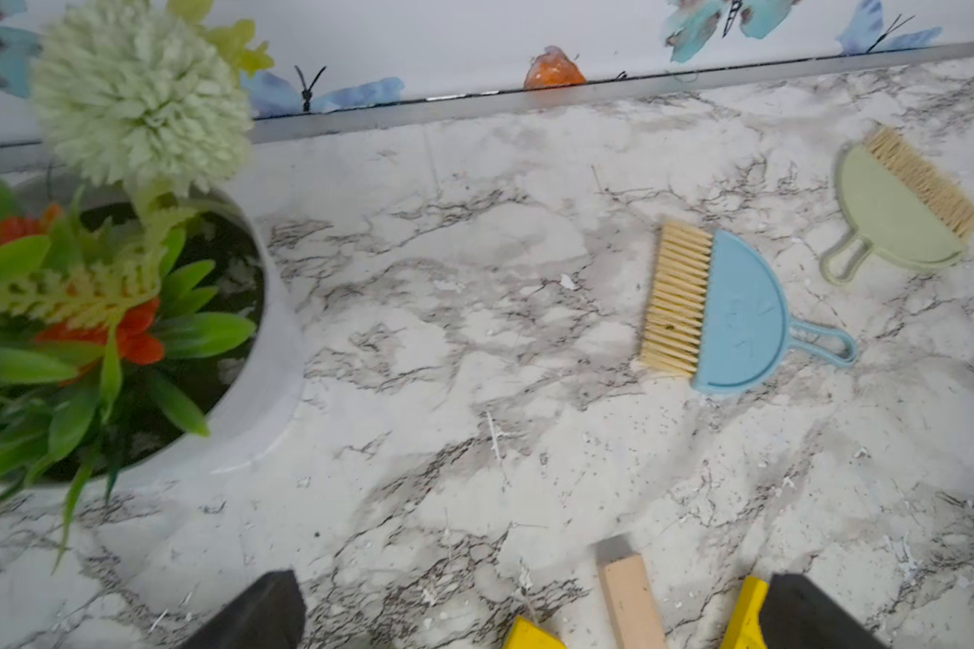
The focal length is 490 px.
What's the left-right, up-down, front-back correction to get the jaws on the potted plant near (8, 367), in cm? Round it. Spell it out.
Thirteen centimetres left; two centimetres up; four centimetres forward
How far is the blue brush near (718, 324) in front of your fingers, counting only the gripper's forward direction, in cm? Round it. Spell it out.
Twenty-five centimetres
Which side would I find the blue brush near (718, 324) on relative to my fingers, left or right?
Right
